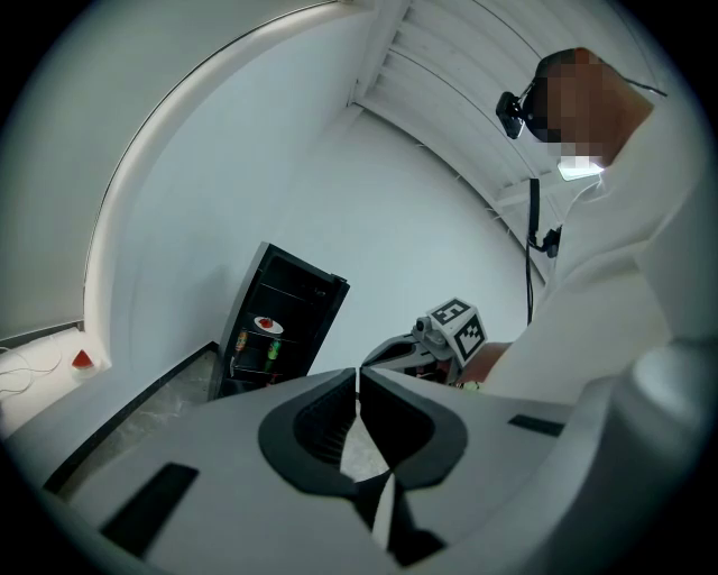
Along the viewing direction, how far away is the plate at x=267, y=325?
(1) 0.76m (2) 1.46m (3) 2.80m
(1) 0.76m
How much deeper does the surface at x=419, y=306 sit in the image than the surface at x=276, y=186?
(1) 0.48m (2) 0.78m (3) 1.27m
(1) 0.48m
How far from the camera would you say the surface at x=324, y=268 is?
(1) 1.37m (2) 0.73m (3) 0.39m
(1) 1.37m
